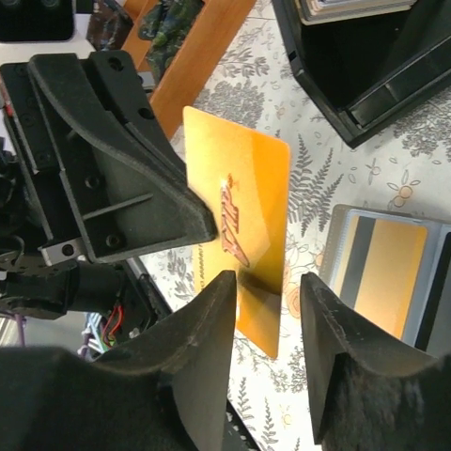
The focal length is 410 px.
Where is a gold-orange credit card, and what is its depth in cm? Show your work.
Pixel: (383, 243)
Edge pixels: (340, 265), (415, 283)
Span in the image = sqrt((415 - 340)^2 + (283 - 265)^2) = 77 px
True span: about 5.3 cm
Distance from the camera = focal length * true span / span in the image = 410 * 5.3 / 77 = 28.2 cm
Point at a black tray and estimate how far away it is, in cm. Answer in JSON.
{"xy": [375, 63], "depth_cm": 32.7}
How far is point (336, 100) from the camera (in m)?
0.29
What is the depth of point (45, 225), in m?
0.20
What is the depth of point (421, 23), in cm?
30.7
